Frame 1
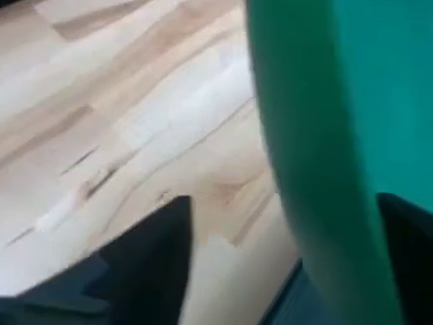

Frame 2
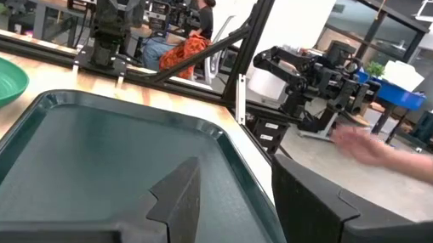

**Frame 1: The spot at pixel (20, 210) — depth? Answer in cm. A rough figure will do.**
27 cm.

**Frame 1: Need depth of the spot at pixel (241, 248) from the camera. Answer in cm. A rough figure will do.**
About 32 cm.

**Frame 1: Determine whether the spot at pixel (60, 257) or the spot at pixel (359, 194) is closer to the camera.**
The spot at pixel (359, 194), it seems.

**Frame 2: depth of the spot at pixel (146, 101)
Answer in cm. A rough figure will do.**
65 cm or so.

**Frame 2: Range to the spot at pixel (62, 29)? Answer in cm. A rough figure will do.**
Roughly 217 cm.

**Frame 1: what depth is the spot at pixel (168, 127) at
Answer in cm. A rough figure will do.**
34 cm.

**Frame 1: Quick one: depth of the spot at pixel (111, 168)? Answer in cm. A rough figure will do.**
Depth: 30 cm.

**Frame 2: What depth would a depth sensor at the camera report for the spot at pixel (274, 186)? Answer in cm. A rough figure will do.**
It's about 10 cm away.

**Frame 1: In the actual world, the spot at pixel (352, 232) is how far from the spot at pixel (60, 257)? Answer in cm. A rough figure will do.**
Just about 22 cm.

